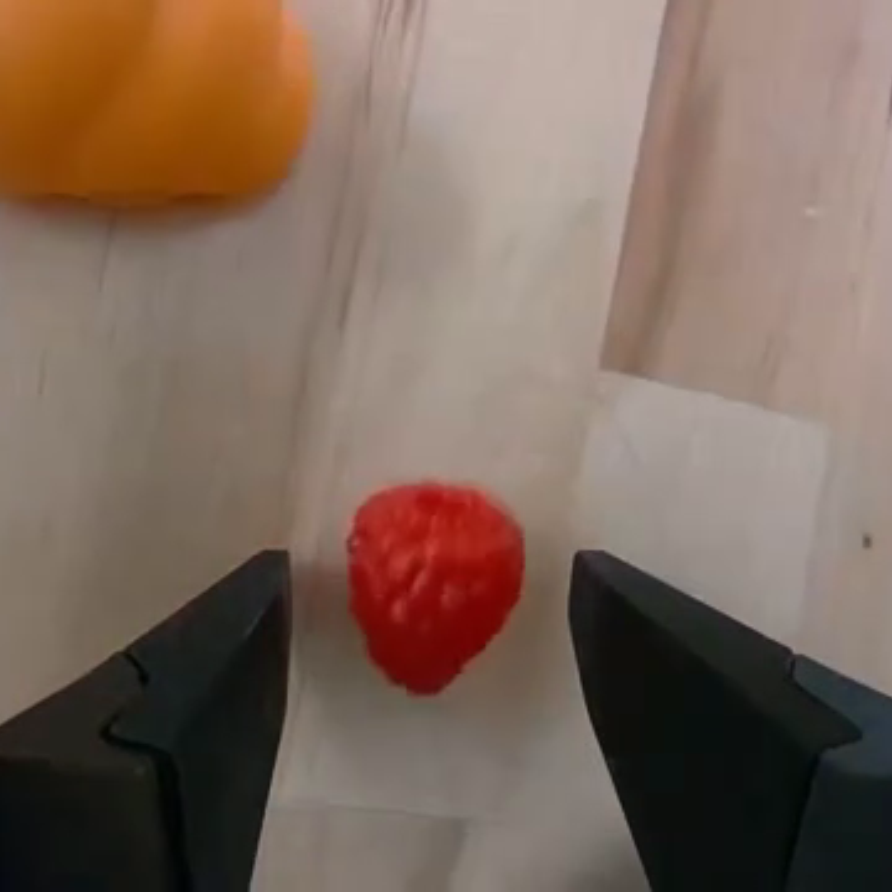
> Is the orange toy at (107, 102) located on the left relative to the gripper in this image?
yes
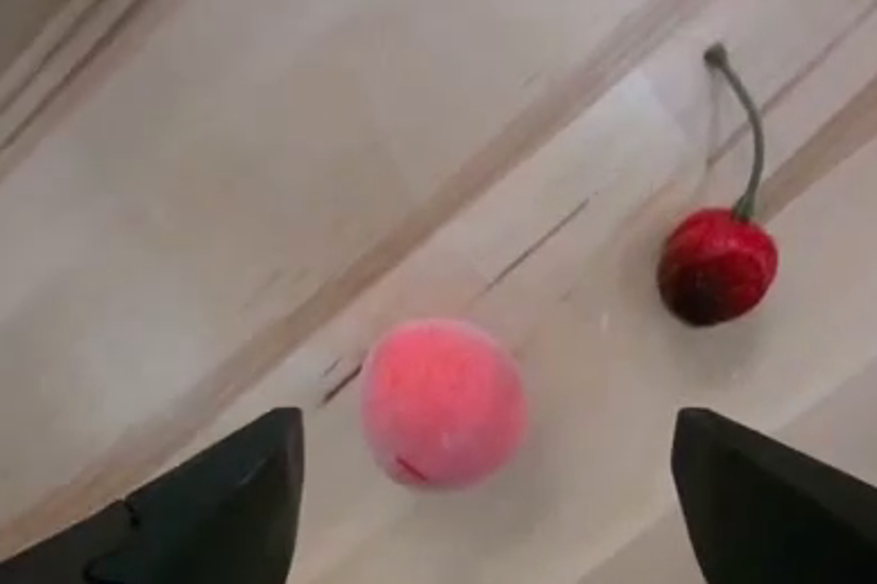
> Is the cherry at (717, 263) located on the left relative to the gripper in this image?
no
